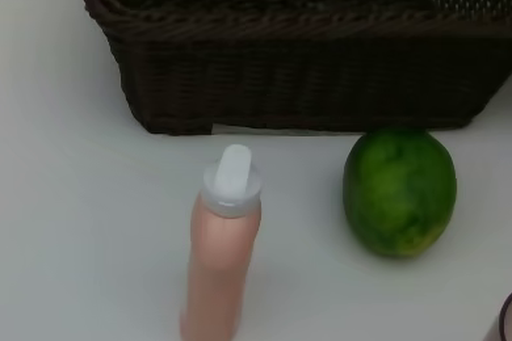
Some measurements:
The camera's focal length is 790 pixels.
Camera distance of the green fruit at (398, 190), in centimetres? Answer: 44.2 centimetres
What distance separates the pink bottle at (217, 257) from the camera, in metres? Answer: 0.367 metres
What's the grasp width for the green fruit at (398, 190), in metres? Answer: 0.062 metres
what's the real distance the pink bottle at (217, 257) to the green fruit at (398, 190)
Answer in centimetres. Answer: 13.5 centimetres
